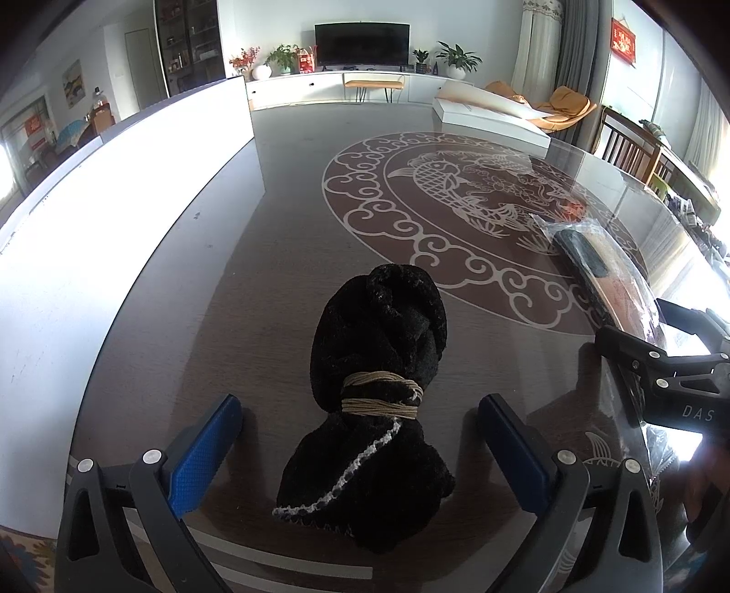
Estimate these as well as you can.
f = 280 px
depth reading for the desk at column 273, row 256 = 17.0 centimetres
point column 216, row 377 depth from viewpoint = 12.3 centimetres
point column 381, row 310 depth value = 9.8 centimetres
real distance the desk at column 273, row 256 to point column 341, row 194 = 8.4 centimetres
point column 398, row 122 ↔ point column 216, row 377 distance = 41.2 centimetres
